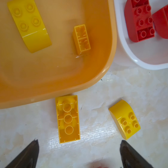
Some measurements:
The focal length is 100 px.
Question: Lateral offset, tool tip to the upturned yellow brick at (68, 119)? No need to be exact. Say it as you would aloud.
Answer: fifteen millimetres left

Question: Lateral offset, tool tip to the studs-up yellow brick at (125, 119)? No need to be exact. Say it as you would aloud.
Answer: seventy-seven millimetres right

Question: teleop check: sideways distance from claw to the yellow tub at (15, 86)? No need to be exact. Say it as you would aloud.
Answer: ninety millimetres left

Question: What's the camera depth reading for the yellow tub at (15, 86)? No need to be exact. Say it as you would aloud.
Answer: one hundred forty-five millimetres

Question: how much further does the gripper need to advance to be level with the upturned yellow brick at (68, 119)
No need to be exact. Say it as you would aloud.
Answer: fifty-three millimetres

Question: In the direction the gripper is pointing, how far off is the studs-up yellow brick at (125, 119)? No need to be exact. Say it as you would aloud.
Answer: sixty-five millimetres

